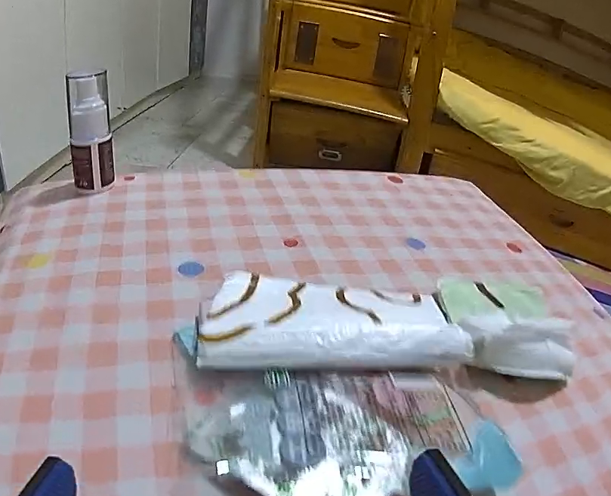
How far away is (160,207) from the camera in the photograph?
327mm

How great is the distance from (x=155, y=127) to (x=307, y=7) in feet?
2.52

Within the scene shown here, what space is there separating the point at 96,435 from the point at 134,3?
1.85 metres

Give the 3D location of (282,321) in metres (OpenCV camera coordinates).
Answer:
(-0.010, 0.033, 0.211)

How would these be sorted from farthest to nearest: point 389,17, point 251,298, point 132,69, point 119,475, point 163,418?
point 132,69
point 389,17
point 251,298
point 163,418
point 119,475

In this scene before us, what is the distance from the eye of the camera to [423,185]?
44.2 cm

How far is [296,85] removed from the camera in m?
1.41

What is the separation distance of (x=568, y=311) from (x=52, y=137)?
141.1 centimetres

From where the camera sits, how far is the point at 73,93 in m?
0.30

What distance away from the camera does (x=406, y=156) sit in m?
1.34

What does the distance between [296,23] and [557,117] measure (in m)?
1.10

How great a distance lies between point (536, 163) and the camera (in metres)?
1.24

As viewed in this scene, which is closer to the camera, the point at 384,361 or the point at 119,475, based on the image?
the point at 119,475

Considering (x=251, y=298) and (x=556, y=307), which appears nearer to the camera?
(x=251, y=298)

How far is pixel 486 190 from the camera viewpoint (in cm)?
134.2

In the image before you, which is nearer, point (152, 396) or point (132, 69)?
point (152, 396)

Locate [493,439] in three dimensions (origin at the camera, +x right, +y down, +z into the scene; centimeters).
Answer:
(8.0, 7.4, 16.9)

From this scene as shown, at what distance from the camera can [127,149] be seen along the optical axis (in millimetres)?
1558

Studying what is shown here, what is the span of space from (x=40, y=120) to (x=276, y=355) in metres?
1.32

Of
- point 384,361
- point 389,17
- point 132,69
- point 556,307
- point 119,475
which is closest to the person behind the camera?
point 119,475

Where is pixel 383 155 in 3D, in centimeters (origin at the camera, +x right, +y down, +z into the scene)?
(24.8, -29.8, 144.8)

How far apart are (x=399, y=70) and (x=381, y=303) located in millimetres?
1480

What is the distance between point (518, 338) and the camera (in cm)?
21.9
